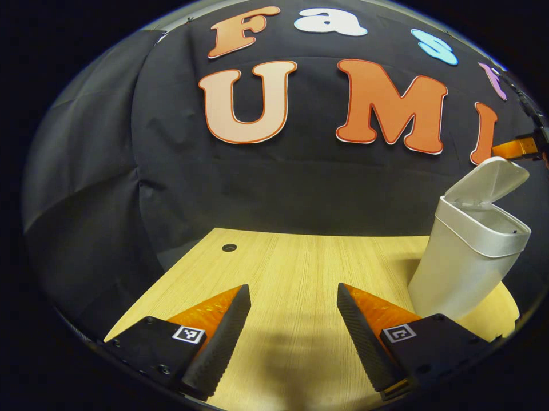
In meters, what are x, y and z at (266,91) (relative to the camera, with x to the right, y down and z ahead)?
(-0.021, -0.230, 0.267)

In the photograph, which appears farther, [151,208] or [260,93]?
[151,208]

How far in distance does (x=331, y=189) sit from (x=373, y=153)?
11.2cm

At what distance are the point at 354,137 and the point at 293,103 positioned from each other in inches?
4.90

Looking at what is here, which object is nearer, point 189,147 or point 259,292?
point 259,292

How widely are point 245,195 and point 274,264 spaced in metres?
0.173

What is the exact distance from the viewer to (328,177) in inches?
12.83

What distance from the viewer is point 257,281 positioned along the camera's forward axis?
11.05 inches

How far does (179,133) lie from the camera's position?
0.348 m

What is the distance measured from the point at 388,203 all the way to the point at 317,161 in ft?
0.570

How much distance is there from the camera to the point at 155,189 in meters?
0.415

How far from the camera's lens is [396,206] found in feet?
1.027

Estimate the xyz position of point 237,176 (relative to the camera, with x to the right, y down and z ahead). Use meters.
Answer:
(-0.077, -0.069, 0.367)

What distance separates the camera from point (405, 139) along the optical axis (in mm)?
240

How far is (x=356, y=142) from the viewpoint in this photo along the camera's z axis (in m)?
0.277

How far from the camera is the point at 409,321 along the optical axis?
6.1 cm

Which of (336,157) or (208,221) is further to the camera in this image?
(208,221)

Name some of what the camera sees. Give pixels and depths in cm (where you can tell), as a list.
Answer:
- wooden table [294, 257]: 33.8 cm
- white bin [465, 268]
